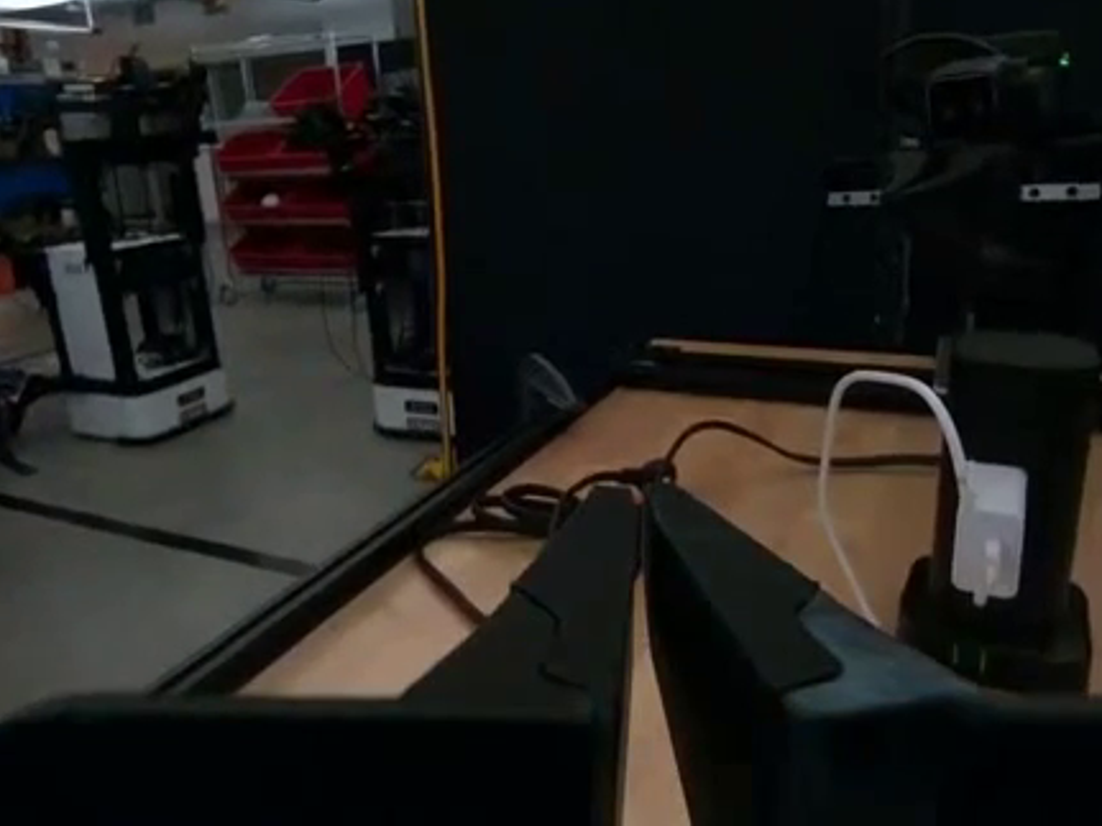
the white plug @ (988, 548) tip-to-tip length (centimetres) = 6.0
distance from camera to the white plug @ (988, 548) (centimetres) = 33.8
